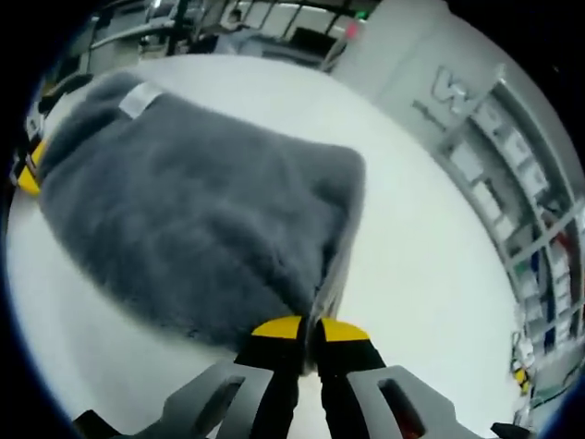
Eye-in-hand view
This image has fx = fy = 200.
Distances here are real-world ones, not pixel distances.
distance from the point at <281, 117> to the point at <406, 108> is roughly 2625 mm
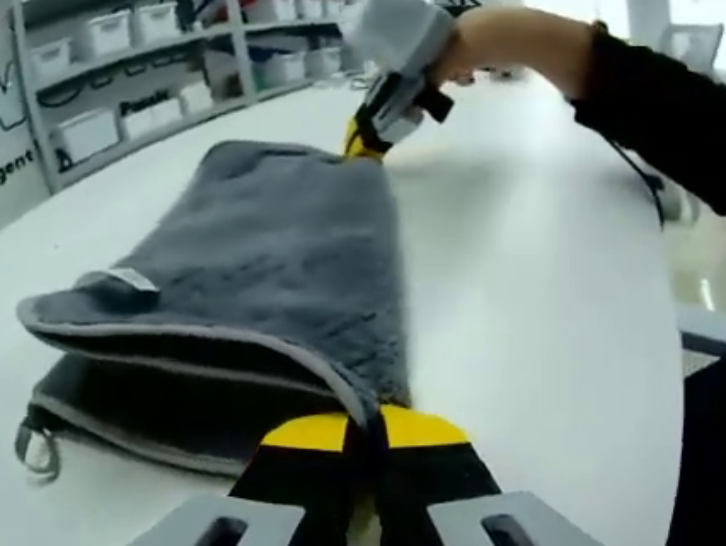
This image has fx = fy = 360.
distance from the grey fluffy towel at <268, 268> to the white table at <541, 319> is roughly 143 mm
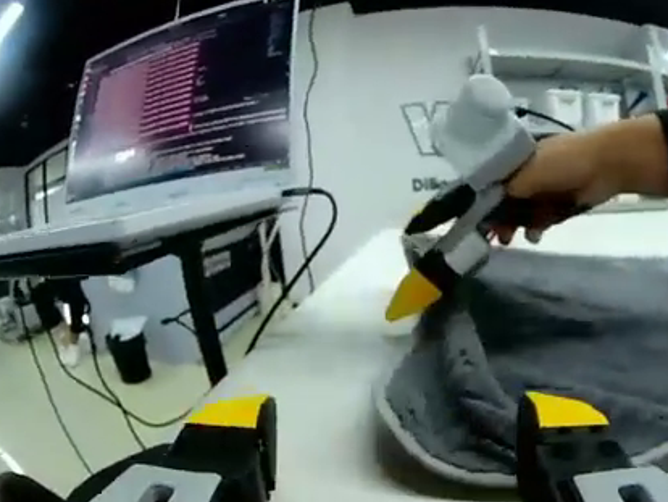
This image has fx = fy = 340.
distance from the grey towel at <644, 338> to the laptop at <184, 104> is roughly 487 mm
